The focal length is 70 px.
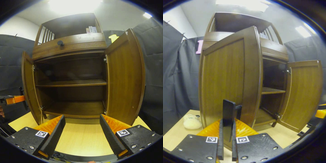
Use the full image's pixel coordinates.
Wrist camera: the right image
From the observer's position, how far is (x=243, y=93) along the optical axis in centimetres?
12.1

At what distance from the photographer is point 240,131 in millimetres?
71

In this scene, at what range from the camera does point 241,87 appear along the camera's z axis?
123 mm

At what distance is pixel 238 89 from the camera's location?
0.128m

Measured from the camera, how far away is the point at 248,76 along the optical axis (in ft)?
0.374

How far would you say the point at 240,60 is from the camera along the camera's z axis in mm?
126
